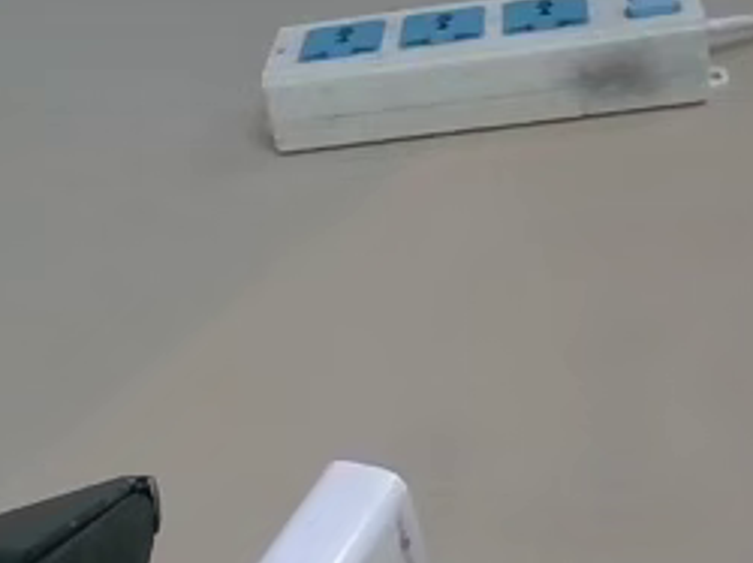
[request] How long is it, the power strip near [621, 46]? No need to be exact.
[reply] About 0.16 m.
